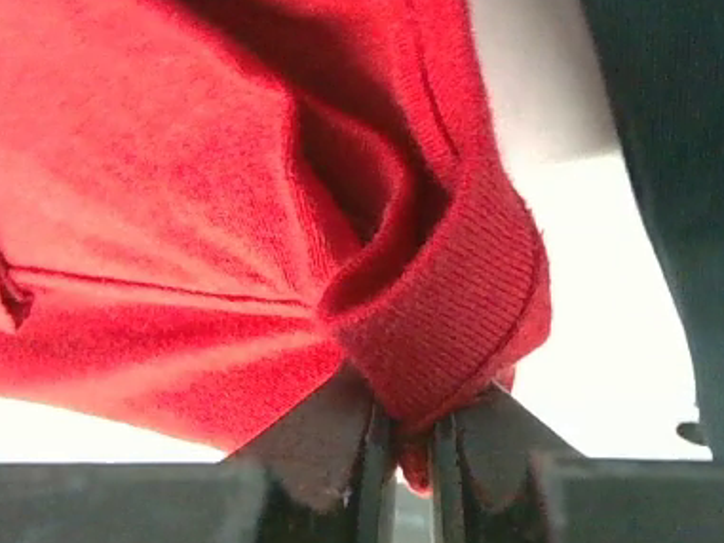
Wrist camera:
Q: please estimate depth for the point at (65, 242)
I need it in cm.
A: Estimated at 17.2 cm.
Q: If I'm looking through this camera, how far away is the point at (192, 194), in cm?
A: About 14.9 cm.
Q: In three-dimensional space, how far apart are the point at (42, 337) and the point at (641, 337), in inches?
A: Roughly 6.1 in.
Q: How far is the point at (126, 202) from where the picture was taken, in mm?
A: 156 mm from the camera.
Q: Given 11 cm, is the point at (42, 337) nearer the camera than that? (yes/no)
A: no
